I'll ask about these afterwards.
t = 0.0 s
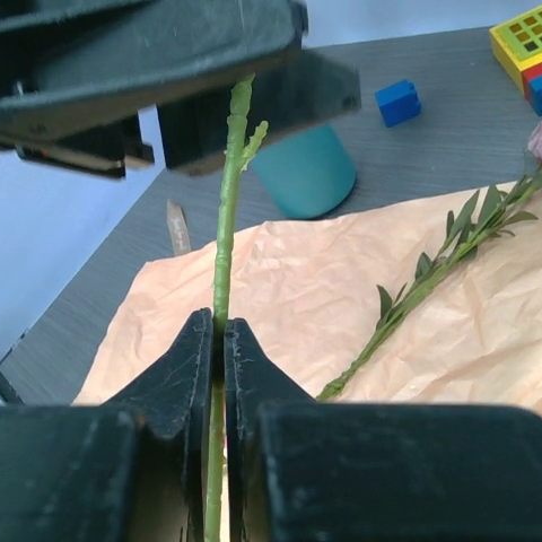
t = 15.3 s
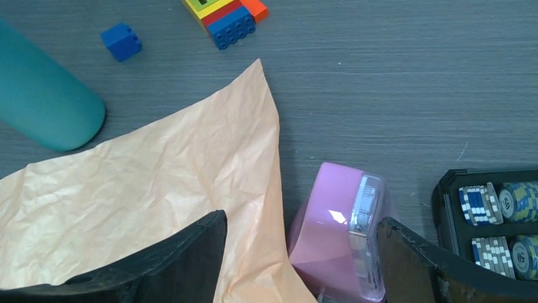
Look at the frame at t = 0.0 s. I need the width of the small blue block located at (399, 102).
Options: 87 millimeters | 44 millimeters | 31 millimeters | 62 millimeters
44 millimeters
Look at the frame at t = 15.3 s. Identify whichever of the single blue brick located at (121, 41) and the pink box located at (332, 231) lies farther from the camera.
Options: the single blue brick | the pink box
the single blue brick
